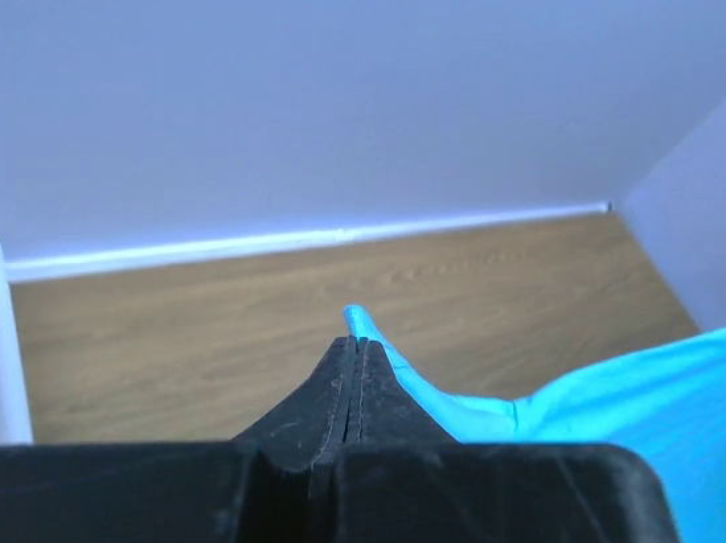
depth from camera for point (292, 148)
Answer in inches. ~21.6 in
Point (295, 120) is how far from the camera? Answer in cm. ~51.8 cm
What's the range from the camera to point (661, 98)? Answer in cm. ~71.4 cm
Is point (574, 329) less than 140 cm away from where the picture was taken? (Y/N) Y
